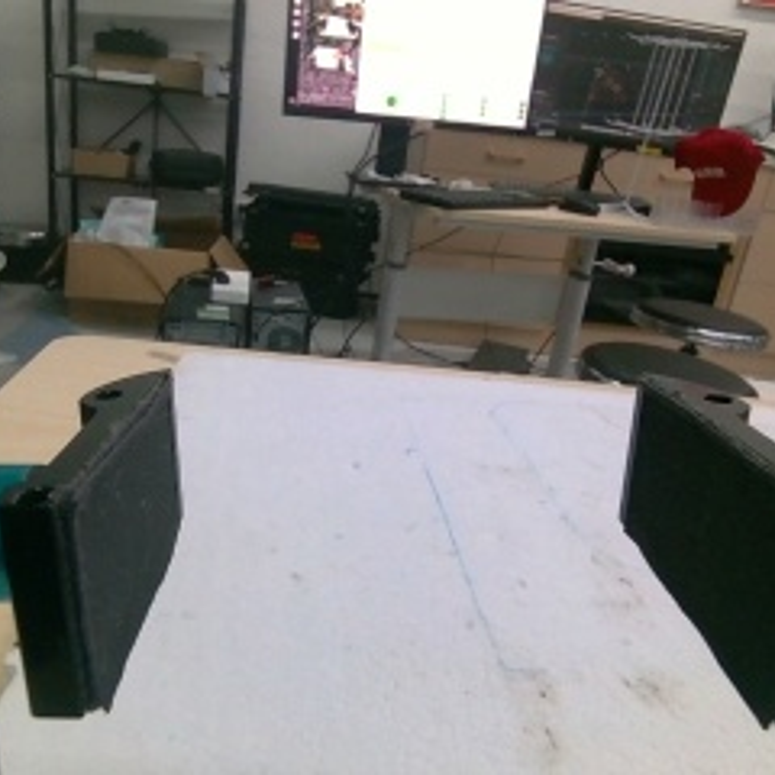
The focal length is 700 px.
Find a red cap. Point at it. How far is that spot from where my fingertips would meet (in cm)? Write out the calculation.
Where the fingertips would meet: pixel (396, 433), depth ≈ 11.4 cm
Red cap: pixel (721, 156), depth ≈ 159.9 cm
Ahead = object depth − fingertip depth = 159.9 − 11.4 = 148.5 cm
Right of the fingertips ≈ 87.4 cm
Down from the fingertips ≈ -53.8 cm
Distance = √(ahead² + right² + down²) = √(148.5² + 87.4² + (-53.8)²) = 180.5 cm
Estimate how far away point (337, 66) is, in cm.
162.6
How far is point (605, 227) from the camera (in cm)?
152.3
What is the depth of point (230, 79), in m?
2.755
